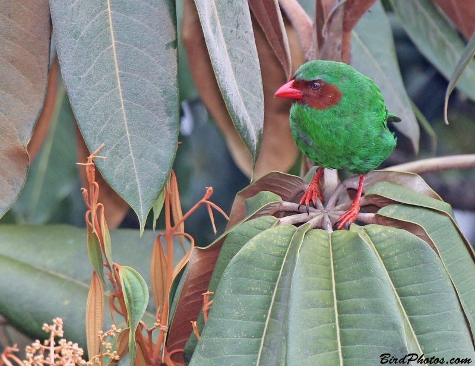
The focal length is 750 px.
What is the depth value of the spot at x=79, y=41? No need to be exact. 0.48 m
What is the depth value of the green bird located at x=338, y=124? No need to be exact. 0.59 m
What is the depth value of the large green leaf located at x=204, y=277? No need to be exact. 0.51 m
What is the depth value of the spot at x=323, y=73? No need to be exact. 0.58 m
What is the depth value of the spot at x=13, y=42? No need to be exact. 0.50 m
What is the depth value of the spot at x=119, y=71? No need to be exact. 0.49 m
